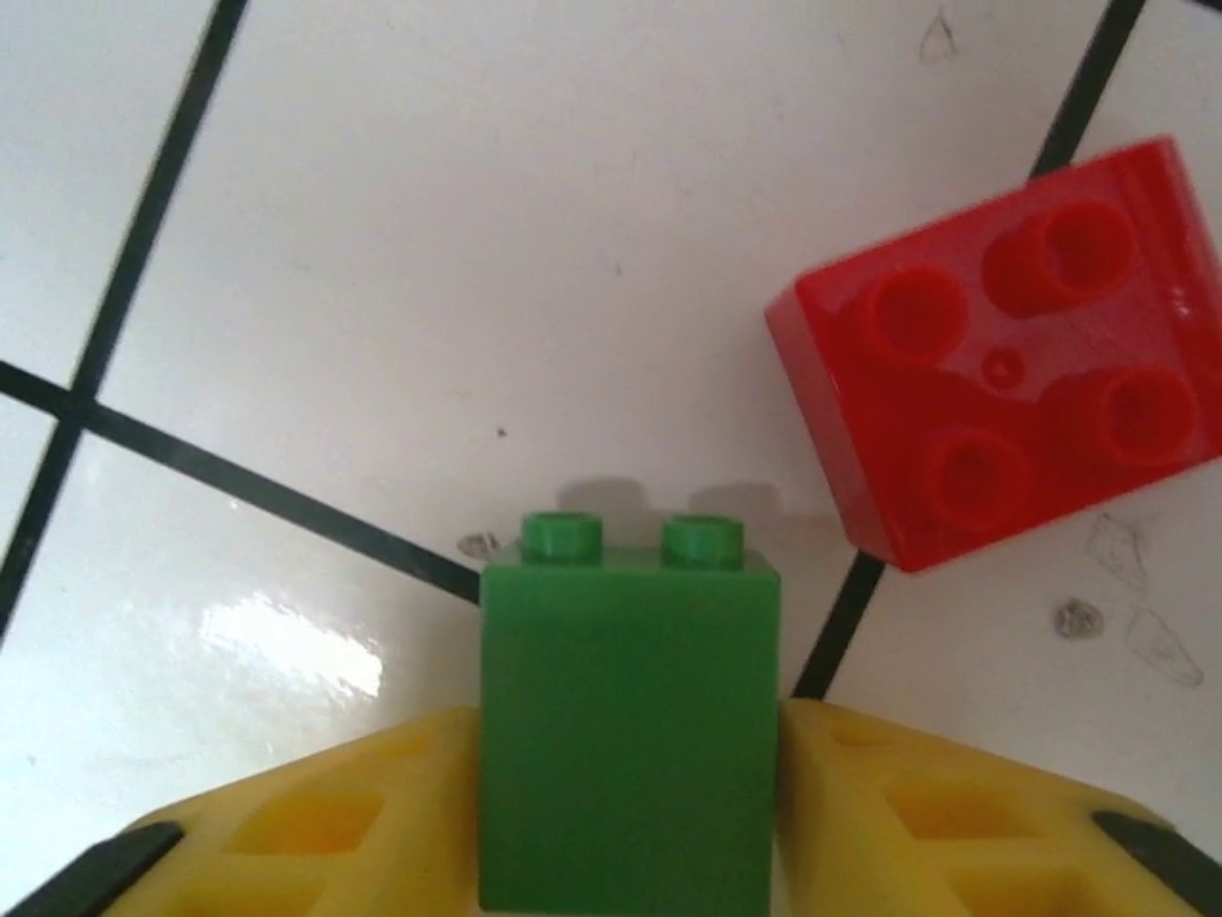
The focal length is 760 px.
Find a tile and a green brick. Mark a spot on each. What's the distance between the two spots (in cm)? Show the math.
Tile: pixel (90, 71), depth ~ 9.3 cm
Green brick: pixel (631, 702), depth ~ 7.8 cm
Gap in the image plane ~ 9.9 cm
Depth gap = 9.3 - 7.8 = 1.5 cm
Total distance = sqrt(gap in the image plane**2 + depth gap**2) = sqrt(9.9**2 + 1.5**2) = 10.0 cm
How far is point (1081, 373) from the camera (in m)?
0.072
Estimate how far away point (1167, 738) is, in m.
0.092
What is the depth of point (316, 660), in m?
0.096
